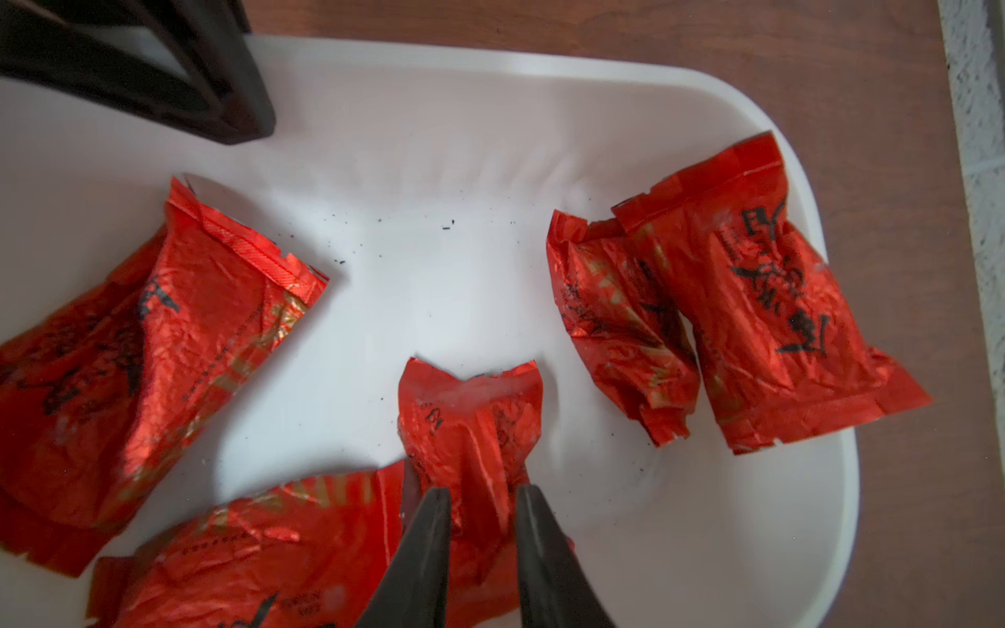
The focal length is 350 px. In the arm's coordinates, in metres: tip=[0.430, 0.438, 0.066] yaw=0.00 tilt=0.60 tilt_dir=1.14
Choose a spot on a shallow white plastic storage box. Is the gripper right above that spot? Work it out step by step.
Shallow white plastic storage box: pixel (435, 164)
Going straight down, the gripper lands at: (490, 511)
Gap right in the image: about -0.013 m
Gap up in the image: about 0.101 m
Image right, in the arm's axes = (cos(yaw), sin(yaw)) = (cos(0.00), sin(0.00)) = (1.000, 0.000)
Image up, in the arm's axes = (-sin(yaw), cos(yaw)) = (0.000, 1.000)
Move = gap right * image right + gap up * image up = -0.013 * (1.000, 0.000) + 0.101 * (0.000, 1.000) = (-0.013, 0.101) m
Goal = tip + move = (0.430, 0.438) + (-0.013, 0.101) = (0.417, 0.539) m
Length of the move = sqrt((-0.013)^2 + 0.101^2) = 0.102 m
Lined up (within 0.02 m)? 0.102 >= 0.02, so no
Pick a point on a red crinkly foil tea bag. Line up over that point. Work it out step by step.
Red crinkly foil tea bag: pixel (472, 425)
Going straight down, the gripper lands at: (490, 511)
Gap right in the image: about -0.004 m
Gap up in the image: about 0.020 m
Image right, in the arm's axes = (cos(yaw), sin(yaw)) = (cos(0.00), sin(0.00)) = (1.000, 0.000)
Image up, in the arm's axes = (-sin(yaw), cos(yaw)) = (0.000, 1.000)
Move = gap right * image right + gap up * image up = -0.004 * (1.000, 0.000) + 0.020 * (0.000, 1.000) = (-0.004, 0.020) m
Goal = tip + move = (0.430, 0.438) + (-0.004, 0.020) = (0.426, 0.458) m
Length of the move = sqrt((-0.004)^2 + 0.020^2) = 0.02040 m
Lined up already (within 0.02 m)? 0.02040 >= 0.02, so no
